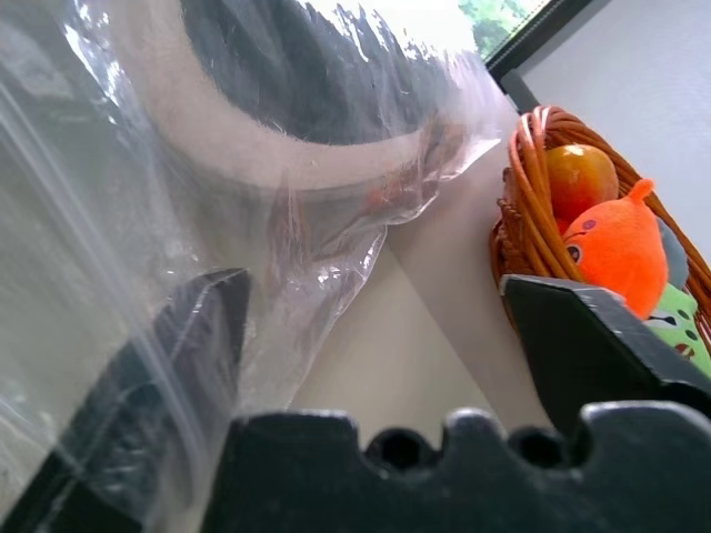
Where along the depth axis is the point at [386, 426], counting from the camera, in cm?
15 cm
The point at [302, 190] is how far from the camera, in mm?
158 mm
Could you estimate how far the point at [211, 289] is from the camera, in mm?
92 mm
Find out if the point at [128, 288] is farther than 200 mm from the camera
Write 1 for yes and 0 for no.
0
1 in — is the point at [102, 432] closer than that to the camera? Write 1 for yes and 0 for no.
0
